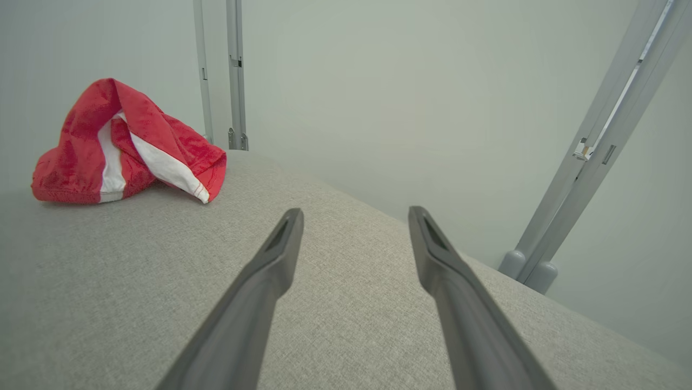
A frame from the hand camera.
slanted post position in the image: (594, 157)
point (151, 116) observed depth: 303 mm
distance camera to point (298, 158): 853 mm
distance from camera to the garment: 311 mm
